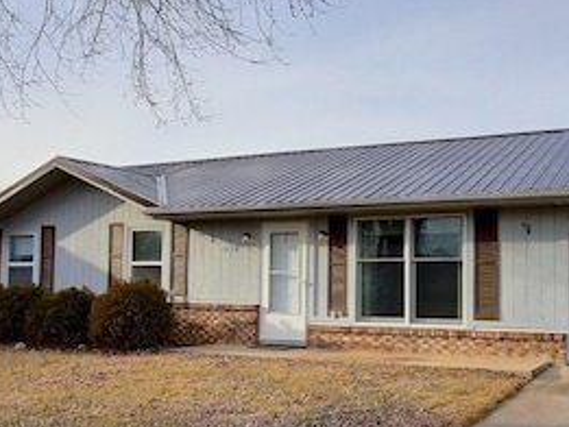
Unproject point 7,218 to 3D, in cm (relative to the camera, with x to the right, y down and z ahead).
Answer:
(-574, 16, 1548)

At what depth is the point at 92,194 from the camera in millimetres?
14384

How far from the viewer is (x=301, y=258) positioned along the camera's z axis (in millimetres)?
11570

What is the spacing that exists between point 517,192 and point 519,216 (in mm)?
537

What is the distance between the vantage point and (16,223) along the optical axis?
15416 mm

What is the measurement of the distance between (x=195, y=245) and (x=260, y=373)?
477 centimetres

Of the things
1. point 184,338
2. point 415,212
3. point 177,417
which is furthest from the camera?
point 184,338

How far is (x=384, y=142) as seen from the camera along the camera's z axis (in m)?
14.7

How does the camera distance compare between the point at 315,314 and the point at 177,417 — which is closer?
the point at 177,417

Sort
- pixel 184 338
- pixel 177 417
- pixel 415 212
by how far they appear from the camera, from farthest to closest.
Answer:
pixel 184 338, pixel 415 212, pixel 177 417

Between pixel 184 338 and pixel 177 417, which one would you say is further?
pixel 184 338

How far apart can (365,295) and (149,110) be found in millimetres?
4820

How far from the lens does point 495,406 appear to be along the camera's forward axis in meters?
6.35

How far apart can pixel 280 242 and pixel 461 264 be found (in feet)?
11.2

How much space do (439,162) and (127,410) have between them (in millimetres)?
7399

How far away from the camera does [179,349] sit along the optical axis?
11.7 metres

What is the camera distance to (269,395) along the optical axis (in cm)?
711

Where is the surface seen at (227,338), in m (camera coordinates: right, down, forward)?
(-0.94, 2.25, 12.16)

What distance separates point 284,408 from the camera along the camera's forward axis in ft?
20.9

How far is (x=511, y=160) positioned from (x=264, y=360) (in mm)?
5279

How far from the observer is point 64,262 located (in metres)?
14.5

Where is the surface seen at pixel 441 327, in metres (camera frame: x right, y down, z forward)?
(2.42, 1.76, 9.93)

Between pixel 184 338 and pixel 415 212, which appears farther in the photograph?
pixel 184 338
